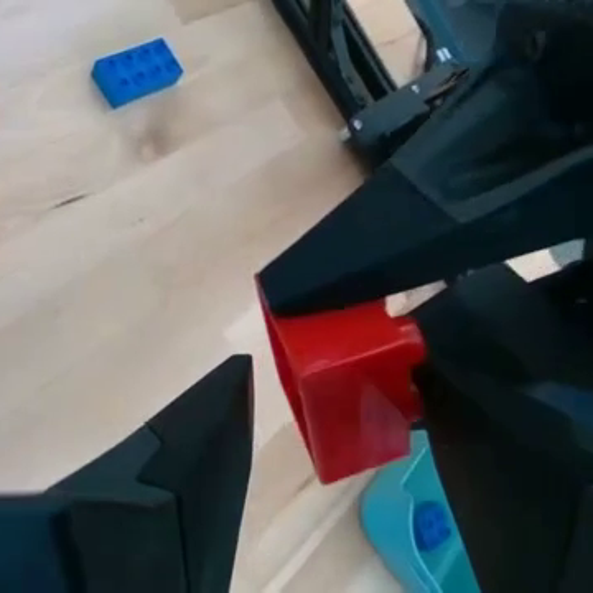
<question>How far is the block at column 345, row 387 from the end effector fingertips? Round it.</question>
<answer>approx. 1 cm</answer>
